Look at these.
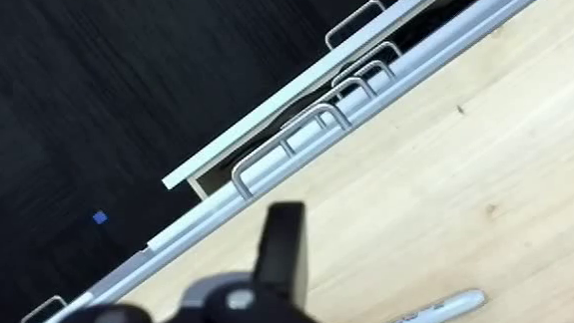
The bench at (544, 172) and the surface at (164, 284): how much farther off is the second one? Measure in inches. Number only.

3.3

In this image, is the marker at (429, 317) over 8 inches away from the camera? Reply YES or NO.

YES.

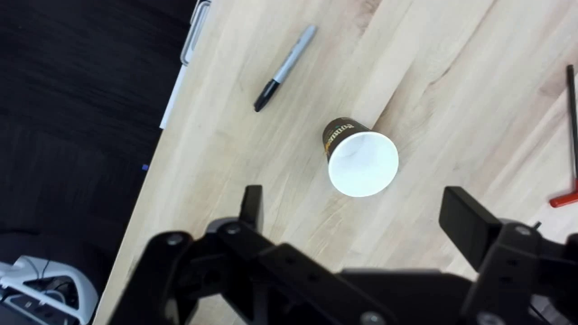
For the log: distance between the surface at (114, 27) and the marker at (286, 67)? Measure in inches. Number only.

41.2

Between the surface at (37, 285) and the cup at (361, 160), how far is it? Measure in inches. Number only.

57.9

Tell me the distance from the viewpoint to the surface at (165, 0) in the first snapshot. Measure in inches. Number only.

55.1

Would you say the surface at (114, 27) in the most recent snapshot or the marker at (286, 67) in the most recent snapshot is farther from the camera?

surface at (114, 27) in the most recent snapshot

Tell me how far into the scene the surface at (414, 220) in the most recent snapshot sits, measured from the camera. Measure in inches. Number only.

23.2

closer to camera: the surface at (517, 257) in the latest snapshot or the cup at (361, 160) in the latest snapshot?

surface at (517, 257) in the latest snapshot

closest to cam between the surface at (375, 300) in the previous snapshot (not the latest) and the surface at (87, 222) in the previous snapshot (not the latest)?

surface at (375, 300) in the previous snapshot (not the latest)

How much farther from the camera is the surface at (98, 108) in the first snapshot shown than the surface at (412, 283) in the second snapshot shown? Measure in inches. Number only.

55.2

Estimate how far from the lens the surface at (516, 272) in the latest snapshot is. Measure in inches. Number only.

3.5

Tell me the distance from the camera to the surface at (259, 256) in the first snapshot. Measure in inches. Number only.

5.3

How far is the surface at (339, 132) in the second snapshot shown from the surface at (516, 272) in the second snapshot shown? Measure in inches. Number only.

13.9

